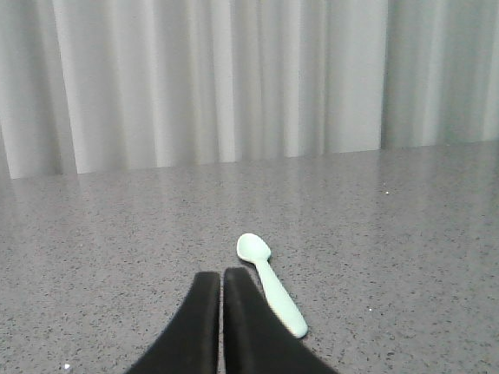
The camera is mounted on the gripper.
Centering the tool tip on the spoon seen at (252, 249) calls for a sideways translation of 37 millimeters right.
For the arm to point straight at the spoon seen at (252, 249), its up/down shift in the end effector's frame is 135 millimeters down.
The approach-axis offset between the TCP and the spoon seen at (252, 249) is 263 millimeters.
